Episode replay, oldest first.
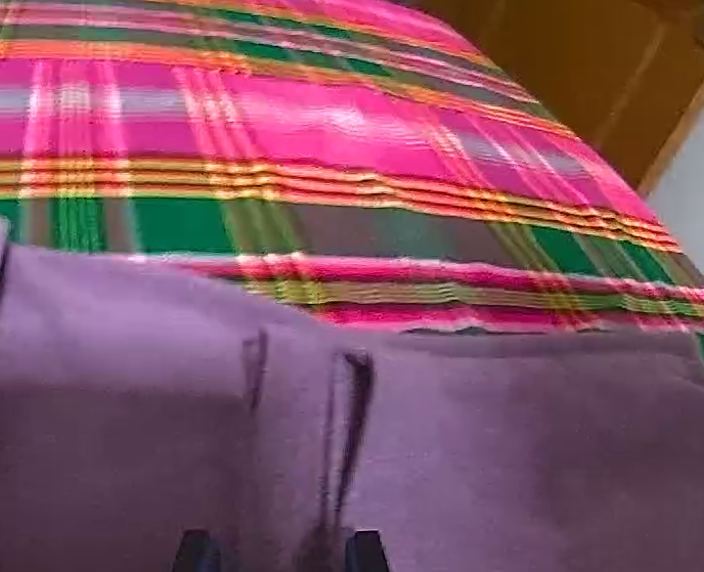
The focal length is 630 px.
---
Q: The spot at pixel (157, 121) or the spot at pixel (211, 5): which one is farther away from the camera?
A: the spot at pixel (211, 5)
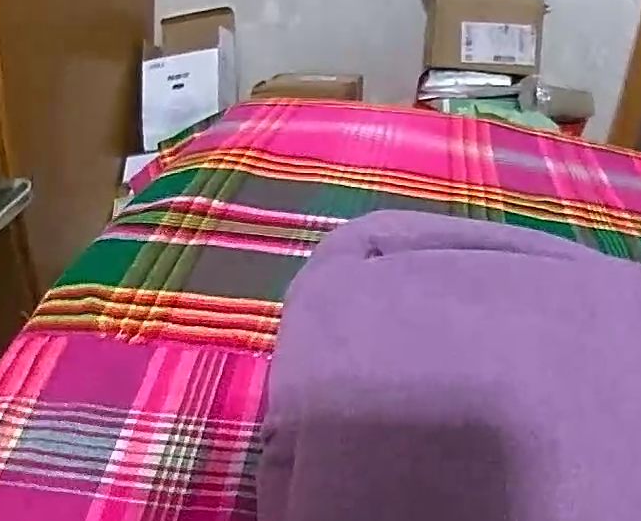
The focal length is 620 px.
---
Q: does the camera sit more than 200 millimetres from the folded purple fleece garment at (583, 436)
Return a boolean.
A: false
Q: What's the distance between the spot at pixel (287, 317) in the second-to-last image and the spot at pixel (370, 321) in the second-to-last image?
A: 47 millimetres
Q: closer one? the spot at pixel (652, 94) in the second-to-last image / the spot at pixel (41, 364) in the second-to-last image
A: the spot at pixel (41, 364) in the second-to-last image
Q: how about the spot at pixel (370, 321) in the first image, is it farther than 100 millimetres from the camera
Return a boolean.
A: true
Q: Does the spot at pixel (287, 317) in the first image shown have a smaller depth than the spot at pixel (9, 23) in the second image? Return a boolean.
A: true
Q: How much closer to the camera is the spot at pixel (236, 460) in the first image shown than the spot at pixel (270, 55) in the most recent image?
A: 1075 millimetres
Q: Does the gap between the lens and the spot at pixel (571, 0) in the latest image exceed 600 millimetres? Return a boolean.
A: true
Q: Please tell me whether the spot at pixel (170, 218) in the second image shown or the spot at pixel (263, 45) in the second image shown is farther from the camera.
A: the spot at pixel (263, 45) in the second image shown
